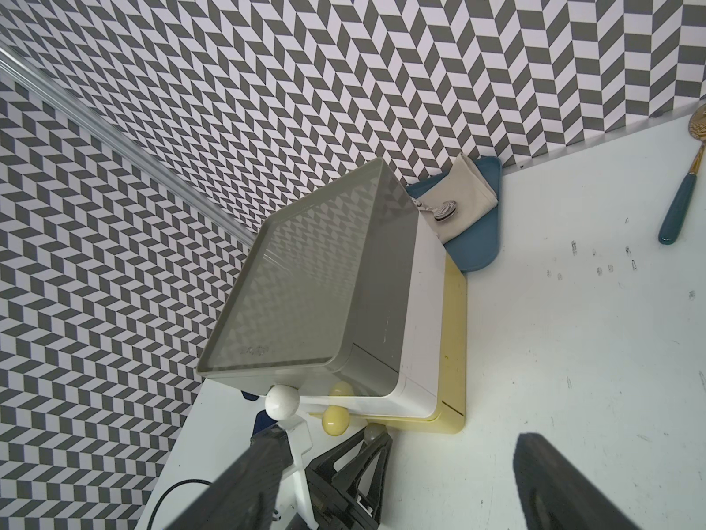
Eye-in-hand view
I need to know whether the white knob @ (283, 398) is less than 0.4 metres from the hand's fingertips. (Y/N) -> Y
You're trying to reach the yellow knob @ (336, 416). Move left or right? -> Looks like left.
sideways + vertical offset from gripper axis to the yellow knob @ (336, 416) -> Move 0.042 metres to the left and 0.160 metres down.
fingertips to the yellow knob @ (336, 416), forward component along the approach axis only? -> 0.144 metres along the approach axis.
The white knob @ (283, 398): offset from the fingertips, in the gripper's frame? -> Measured from the fingertips in the gripper's frame, the white knob @ (283, 398) lies 0.080 metres to the left, 0.109 metres down and 0.117 metres forward.
